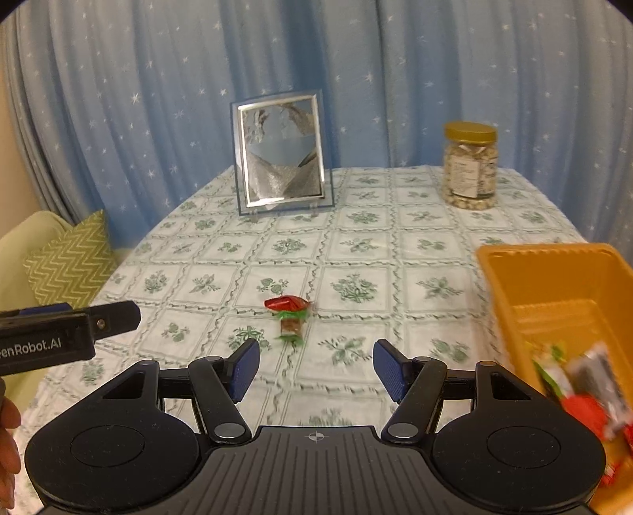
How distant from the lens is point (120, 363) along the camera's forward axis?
0.953 feet

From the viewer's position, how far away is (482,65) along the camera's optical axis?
1.576ft

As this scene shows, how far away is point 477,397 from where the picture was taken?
0.216ft

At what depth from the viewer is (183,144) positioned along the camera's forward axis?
2.508ft

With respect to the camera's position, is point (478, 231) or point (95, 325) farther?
point (478, 231)

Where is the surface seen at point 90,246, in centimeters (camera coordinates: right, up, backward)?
(-72.0, 8.9, -74.6)

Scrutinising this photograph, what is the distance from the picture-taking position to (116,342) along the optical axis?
0.32 metres

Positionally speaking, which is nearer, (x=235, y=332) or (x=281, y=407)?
(x=281, y=407)

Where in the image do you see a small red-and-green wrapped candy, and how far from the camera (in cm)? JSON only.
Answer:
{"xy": [289, 315], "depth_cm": 30.6}

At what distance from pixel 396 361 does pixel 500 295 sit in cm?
16.5

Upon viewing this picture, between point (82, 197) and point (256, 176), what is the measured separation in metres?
0.97

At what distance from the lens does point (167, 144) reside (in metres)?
0.77

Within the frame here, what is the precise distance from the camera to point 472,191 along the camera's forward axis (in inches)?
16.88

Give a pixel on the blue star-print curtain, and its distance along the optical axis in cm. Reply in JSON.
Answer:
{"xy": [158, 99], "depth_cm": 67.5}

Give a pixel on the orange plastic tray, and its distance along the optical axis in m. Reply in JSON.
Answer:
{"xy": [554, 277], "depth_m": 0.249}

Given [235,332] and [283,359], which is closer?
[283,359]

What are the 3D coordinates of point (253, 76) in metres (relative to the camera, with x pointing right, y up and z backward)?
(-0.158, 0.502, -0.621)

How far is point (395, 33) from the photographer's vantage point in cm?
48.0

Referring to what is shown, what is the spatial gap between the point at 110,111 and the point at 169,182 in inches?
14.76

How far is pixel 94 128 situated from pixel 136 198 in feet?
1.11
